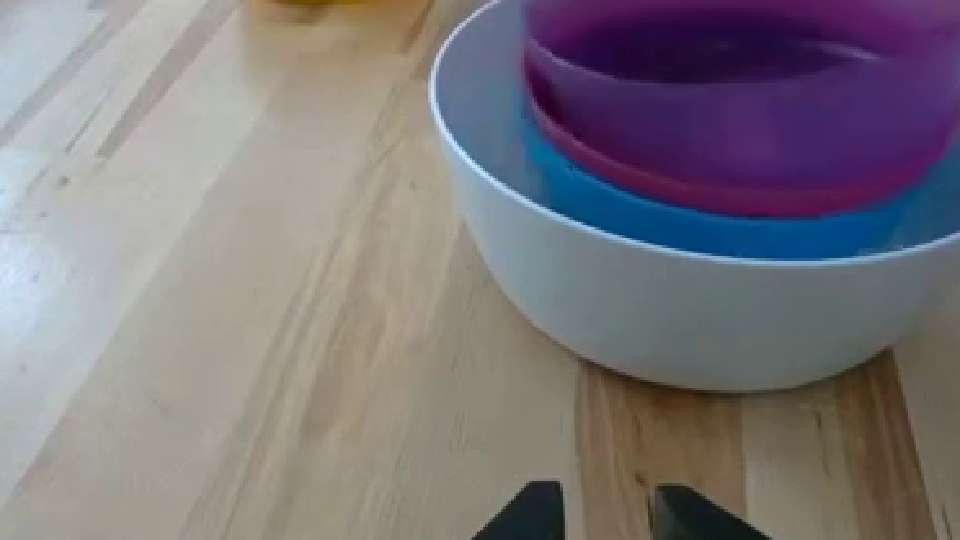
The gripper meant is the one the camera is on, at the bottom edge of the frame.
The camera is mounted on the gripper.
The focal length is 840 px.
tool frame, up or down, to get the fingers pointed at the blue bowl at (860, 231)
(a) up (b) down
a
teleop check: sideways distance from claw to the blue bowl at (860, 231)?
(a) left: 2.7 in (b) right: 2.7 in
b
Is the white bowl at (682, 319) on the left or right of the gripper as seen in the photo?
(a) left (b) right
b
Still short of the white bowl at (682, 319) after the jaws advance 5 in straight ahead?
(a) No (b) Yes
a
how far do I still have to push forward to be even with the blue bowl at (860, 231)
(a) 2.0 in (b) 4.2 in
b
